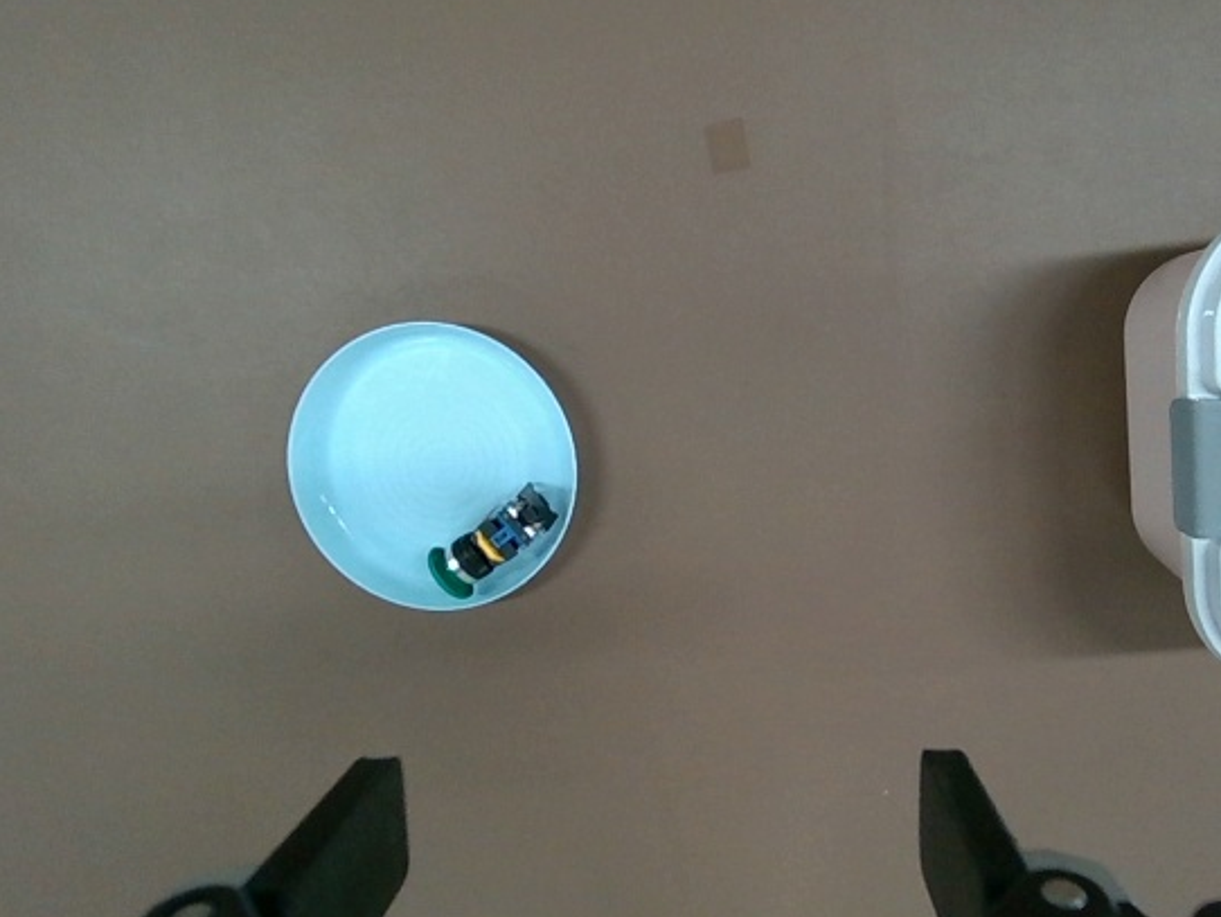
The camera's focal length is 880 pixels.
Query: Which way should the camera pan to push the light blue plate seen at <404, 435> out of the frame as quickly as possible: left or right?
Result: right
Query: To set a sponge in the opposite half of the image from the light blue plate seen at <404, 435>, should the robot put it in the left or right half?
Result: right
